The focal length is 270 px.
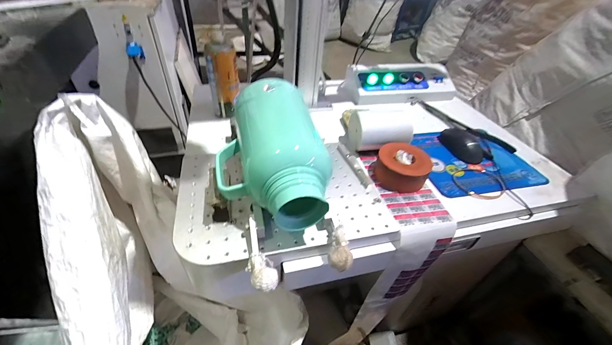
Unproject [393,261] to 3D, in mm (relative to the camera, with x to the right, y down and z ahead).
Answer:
(150, 151, 454)

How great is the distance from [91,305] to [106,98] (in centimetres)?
89.0

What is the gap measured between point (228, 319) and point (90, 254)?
1.394ft

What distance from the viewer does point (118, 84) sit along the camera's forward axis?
3.387 feet

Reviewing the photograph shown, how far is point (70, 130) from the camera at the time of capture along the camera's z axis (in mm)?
540

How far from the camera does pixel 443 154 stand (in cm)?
60.8

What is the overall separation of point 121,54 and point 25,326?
0.882 m

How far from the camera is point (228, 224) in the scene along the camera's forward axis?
403 millimetres

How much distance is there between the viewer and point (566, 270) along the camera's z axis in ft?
1.843

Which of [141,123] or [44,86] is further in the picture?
[141,123]

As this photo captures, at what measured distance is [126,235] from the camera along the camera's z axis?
726 mm

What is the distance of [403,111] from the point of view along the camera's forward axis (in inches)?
30.47

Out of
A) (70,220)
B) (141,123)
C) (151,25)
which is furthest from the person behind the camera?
(141,123)

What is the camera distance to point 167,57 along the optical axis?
1.190 metres

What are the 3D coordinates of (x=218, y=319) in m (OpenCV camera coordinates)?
(-0.251, 0.423, 0.769)

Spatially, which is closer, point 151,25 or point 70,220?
point 70,220

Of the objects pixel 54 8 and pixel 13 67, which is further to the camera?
pixel 54 8

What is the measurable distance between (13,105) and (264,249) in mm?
551

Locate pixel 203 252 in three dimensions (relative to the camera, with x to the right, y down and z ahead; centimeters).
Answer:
(-14.1, 11.0, 36.7)

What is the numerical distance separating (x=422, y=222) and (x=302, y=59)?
0.438 meters

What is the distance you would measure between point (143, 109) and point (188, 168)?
2.664ft

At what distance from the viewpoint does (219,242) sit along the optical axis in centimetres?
38.1

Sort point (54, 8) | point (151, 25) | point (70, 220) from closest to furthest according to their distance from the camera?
point (70, 220) < point (54, 8) < point (151, 25)
